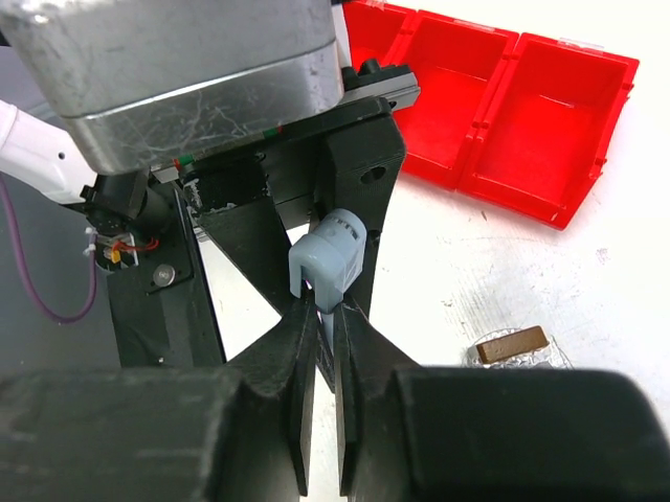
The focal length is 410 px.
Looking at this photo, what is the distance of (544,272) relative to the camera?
44.9cm

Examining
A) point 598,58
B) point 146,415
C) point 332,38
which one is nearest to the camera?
point 146,415

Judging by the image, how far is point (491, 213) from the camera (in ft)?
1.57

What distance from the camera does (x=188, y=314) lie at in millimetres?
518

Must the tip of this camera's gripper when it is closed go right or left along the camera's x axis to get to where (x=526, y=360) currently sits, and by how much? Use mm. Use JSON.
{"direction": "right", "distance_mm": 179}

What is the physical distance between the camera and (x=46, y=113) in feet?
2.12

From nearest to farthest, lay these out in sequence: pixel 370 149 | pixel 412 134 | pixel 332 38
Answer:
1. pixel 332 38
2. pixel 370 149
3. pixel 412 134

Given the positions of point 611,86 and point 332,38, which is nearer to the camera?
point 332,38

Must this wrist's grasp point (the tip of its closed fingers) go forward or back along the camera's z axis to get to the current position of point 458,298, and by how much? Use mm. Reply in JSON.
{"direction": "forward", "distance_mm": 311}

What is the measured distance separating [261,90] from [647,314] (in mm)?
497

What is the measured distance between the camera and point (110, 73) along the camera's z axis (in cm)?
5.4

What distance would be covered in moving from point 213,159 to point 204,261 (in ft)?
1.49

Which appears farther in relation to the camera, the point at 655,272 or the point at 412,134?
the point at 412,134

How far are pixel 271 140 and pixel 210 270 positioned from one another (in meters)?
0.45

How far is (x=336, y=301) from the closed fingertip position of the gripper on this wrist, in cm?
1.7

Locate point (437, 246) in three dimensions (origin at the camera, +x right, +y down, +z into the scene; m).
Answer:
(0.121, -0.004, 0.481)

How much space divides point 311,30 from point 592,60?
19.12 inches

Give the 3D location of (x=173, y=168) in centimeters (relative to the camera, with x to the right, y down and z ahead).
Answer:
(-4.3, -2.2, 11.1)

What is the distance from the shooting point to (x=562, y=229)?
0.43 m

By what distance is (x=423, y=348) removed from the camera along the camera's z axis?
453mm

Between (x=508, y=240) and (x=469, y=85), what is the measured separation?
209 millimetres

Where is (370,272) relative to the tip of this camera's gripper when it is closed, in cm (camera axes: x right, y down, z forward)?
(1.7, -1.0, 0.5)

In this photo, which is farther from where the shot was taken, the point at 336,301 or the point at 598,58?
the point at 598,58

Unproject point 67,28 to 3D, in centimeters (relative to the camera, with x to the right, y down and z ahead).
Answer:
(-3.3, -2.7, 5.0)

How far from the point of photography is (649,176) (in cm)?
45.4

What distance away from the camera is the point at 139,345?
51.8cm

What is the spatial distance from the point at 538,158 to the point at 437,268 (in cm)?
17.7
